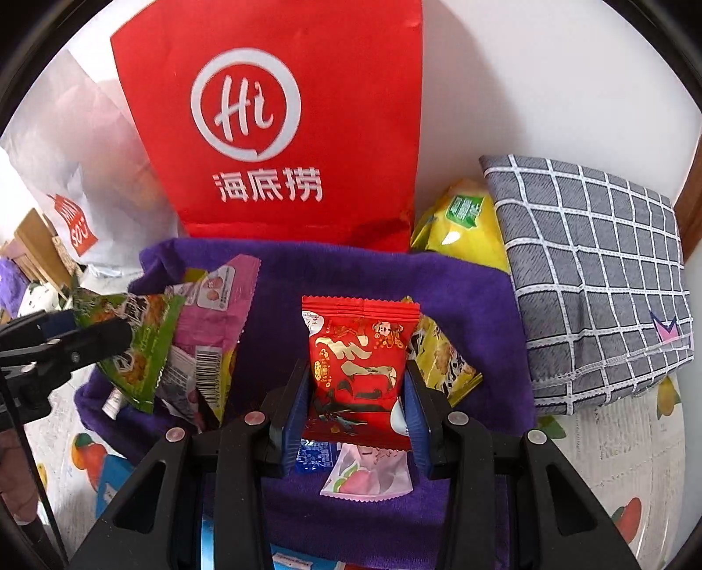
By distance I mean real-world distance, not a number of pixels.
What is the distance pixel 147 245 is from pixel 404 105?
0.937ft

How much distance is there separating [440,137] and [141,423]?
1.258ft

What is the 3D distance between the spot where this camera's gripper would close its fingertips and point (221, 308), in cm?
8.9

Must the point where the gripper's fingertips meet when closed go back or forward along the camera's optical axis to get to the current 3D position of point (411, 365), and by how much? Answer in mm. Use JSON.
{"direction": "back", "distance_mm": 18}

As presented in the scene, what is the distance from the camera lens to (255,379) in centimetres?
18.3

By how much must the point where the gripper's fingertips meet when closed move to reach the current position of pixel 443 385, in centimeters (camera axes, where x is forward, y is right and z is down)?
(1.7, 4.9, 1.4)

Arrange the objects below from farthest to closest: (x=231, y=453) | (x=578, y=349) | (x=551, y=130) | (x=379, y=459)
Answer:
(x=551, y=130)
(x=578, y=349)
(x=379, y=459)
(x=231, y=453)

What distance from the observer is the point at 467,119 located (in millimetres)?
208

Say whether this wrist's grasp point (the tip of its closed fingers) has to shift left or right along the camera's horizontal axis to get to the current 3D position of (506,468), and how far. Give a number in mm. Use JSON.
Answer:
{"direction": "right", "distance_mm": 45}

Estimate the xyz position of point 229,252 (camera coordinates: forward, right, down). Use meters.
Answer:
(0.230, -0.118, -0.043)

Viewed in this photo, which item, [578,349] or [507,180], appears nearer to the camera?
[578,349]

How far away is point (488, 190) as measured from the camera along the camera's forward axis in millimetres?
210

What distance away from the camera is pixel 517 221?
186mm

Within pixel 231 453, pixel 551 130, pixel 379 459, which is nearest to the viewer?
pixel 231 453

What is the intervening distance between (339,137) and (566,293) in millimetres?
197

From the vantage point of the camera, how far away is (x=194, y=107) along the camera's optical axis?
12.7cm

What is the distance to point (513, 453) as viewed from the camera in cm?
6.3

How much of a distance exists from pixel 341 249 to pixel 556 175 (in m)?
0.223

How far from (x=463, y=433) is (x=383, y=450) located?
7.3 cm

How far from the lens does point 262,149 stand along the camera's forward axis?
0.512 ft

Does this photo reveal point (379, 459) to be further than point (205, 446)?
Yes

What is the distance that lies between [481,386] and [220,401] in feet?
0.556

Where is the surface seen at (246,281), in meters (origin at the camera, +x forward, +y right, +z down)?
(0.158, -0.068, -0.011)

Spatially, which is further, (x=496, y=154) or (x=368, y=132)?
(x=496, y=154)

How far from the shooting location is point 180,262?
236 millimetres

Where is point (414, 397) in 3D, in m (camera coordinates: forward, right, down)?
(0.093, 0.021, 0.036)

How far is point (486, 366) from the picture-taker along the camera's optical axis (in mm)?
167
